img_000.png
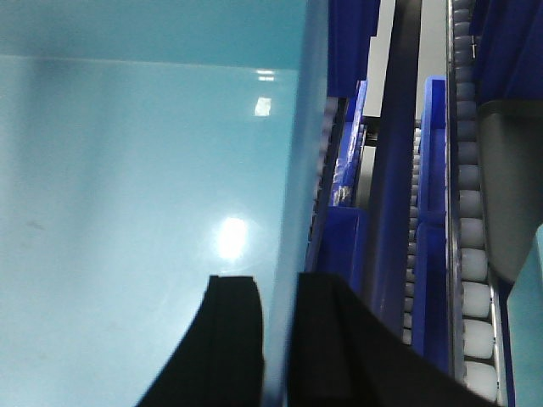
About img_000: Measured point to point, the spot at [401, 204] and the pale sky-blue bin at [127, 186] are 0.270 meters apart.
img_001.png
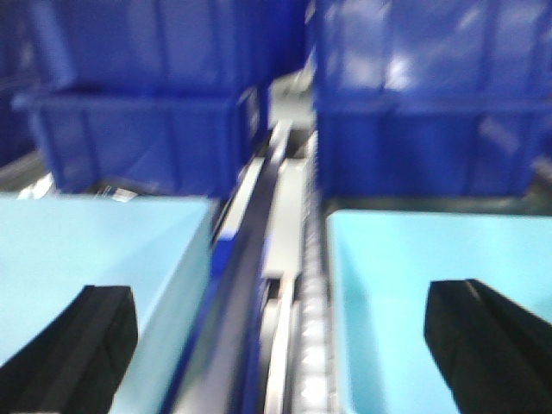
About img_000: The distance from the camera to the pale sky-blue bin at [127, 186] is 0.225 meters.
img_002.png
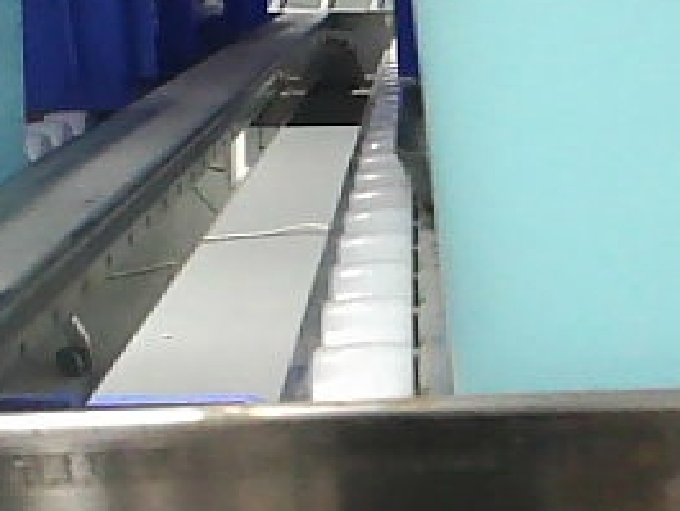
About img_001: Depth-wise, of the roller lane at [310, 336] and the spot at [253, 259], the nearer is the roller lane at [310, 336].
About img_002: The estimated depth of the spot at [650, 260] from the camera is 0.237 meters.
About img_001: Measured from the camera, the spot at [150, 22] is 0.636 meters away.
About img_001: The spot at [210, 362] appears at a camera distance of 0.390 meters.
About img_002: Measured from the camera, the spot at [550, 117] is 0.223 meters away.
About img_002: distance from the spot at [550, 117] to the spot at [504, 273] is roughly 0.036 meters
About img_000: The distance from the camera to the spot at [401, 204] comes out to 0.403 meters.
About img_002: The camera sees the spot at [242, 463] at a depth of 0.212 meters.
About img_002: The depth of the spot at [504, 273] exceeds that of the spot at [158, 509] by 0.033 meters.
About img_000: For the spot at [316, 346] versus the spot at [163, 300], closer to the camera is the spot at [316, 346].
